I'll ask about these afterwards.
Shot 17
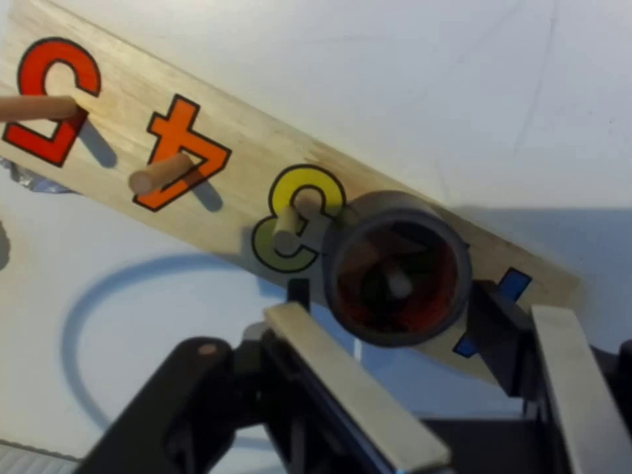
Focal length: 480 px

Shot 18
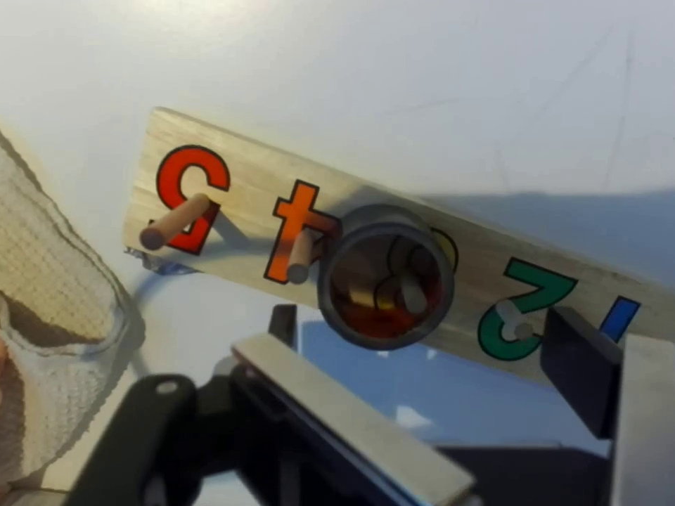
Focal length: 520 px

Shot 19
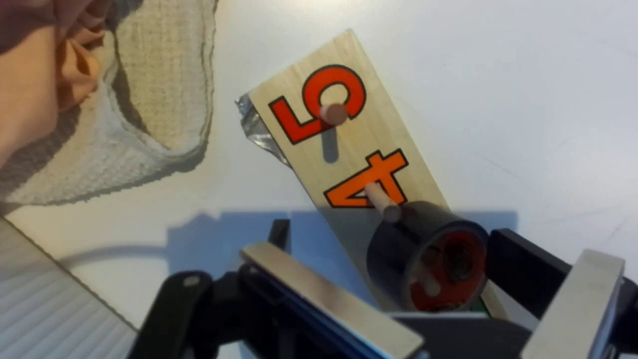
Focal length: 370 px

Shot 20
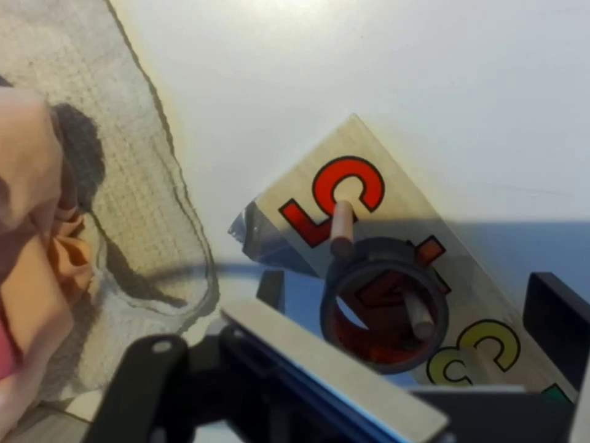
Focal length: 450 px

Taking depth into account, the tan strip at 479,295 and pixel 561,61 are 3.7 inches apart.
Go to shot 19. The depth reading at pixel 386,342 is 2.8 inches.
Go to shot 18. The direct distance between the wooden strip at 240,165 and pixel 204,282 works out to 2.2 inches.
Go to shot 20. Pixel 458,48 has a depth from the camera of 6.6 inches.
